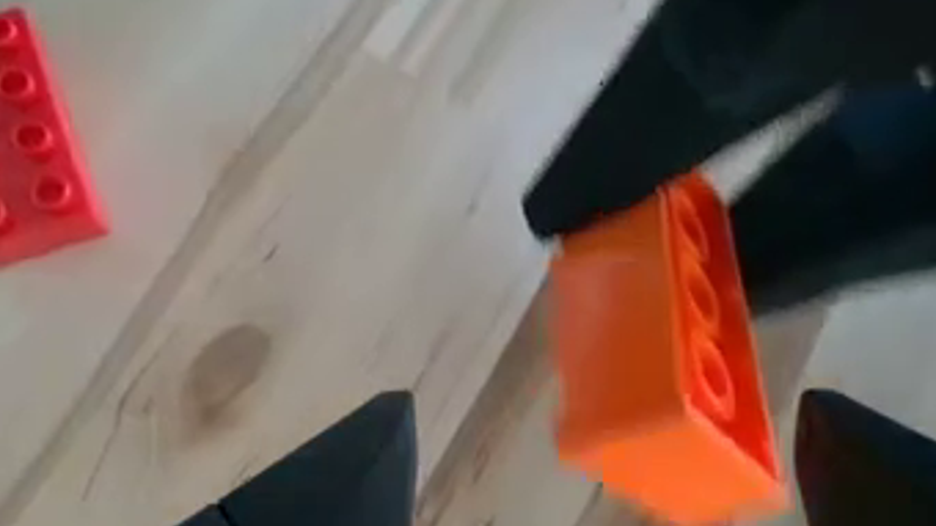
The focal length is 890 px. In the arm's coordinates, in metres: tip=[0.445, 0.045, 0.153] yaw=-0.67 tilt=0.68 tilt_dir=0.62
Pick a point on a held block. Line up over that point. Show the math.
Held block: pixel (667, 353)
Going straight down, the gripper lands at: (448, 491)
Offset right in the picture: about 0.017 m
Offset up in the picture: about 0.015 m
Picture right, in the arm's axes = (cos(yaw), sin(yaw)) = (cos(-0.67), sin(-0.67)) = (0.784, -0.621)
Picture up, in the arm's axes = (-sin(yaw), cos(yaw)) = (0.621, 0.784)
Move = offset right * picture right + offset up * picture up = 0.017 * (0.784, -0.621) + 0.015 * (0.621, 0.784) = (0.023, 0.001) m
New position = tip + move = (0.445, 0.045) + (0.023, 0.001) = (0.468, 0.046) m
Distance to move = sqrt(0.023^2 + 0.001^2) = 0.023 m
Already lined up (within 0.02 m)? 0.023 >= 0.02, so no
